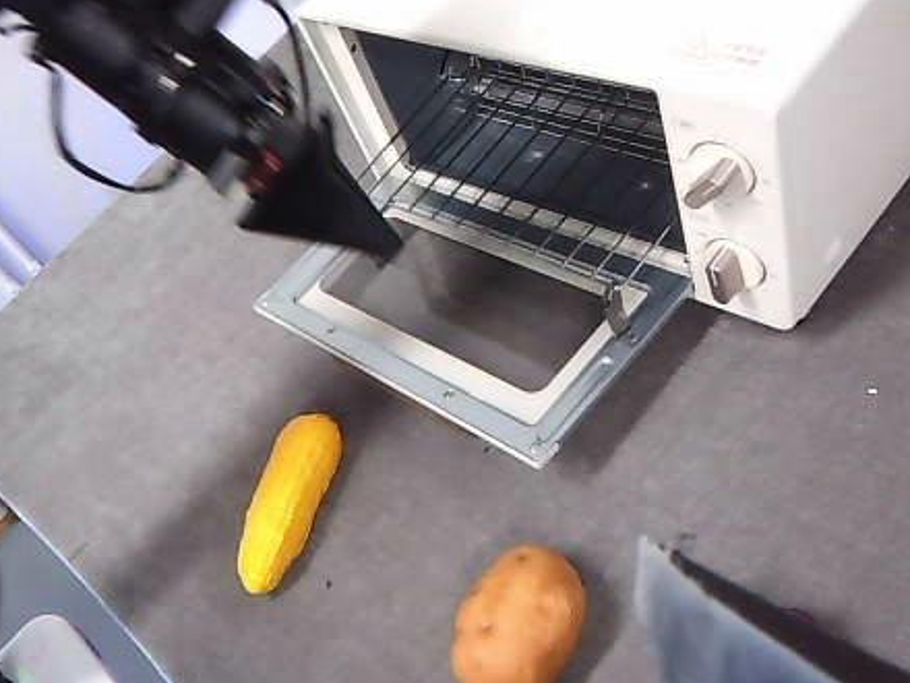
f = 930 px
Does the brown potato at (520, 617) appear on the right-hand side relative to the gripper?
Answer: yes
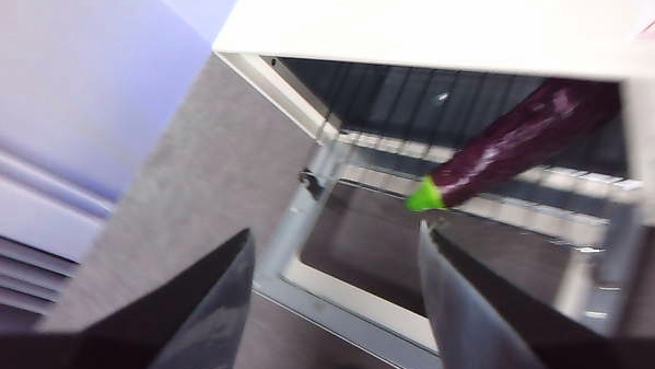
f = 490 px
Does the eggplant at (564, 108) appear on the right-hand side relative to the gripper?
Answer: yes
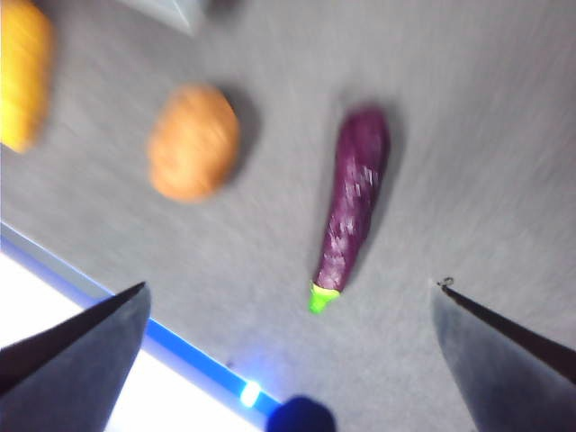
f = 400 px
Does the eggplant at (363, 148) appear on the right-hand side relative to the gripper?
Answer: yes
